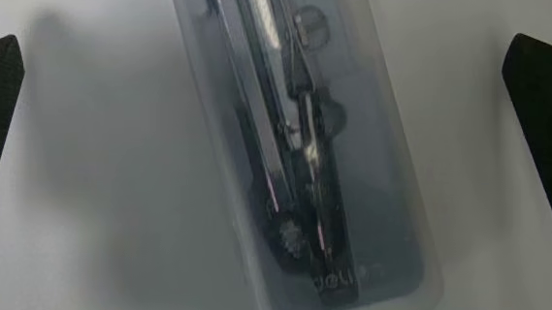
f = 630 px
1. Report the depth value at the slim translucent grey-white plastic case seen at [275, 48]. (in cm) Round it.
12 cm
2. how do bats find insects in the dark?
They use echolocation, making high-pitched calls and listening for the echoes.
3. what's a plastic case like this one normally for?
storing and protecting small tools
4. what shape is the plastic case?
long rectangle with rounded corners
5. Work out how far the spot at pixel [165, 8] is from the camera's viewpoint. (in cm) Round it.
13 cm
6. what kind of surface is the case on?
It's on a plain, light grey-white surface.
